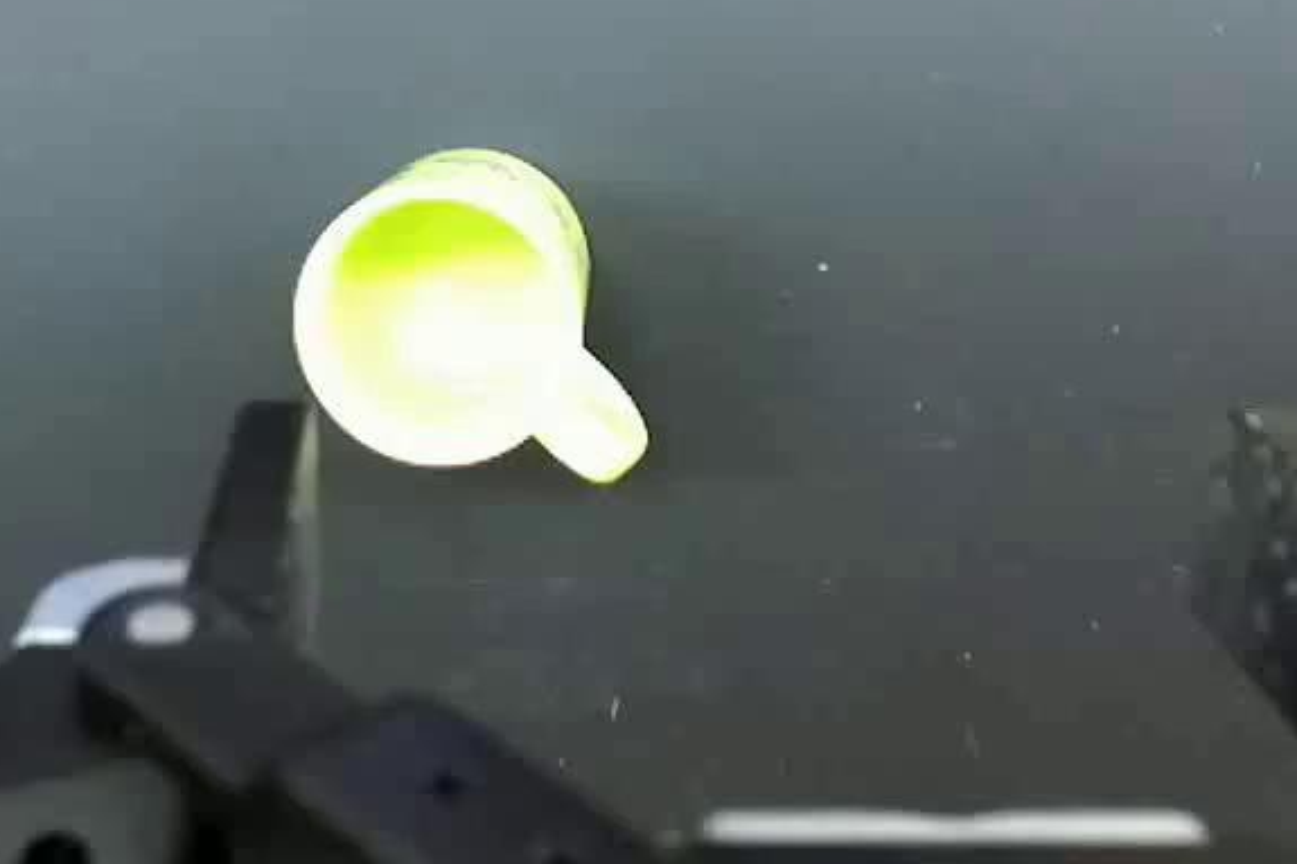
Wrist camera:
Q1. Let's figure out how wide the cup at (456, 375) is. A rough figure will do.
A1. Around 9 cm across.

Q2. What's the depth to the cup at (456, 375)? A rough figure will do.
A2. Its depth is about 58 cm.

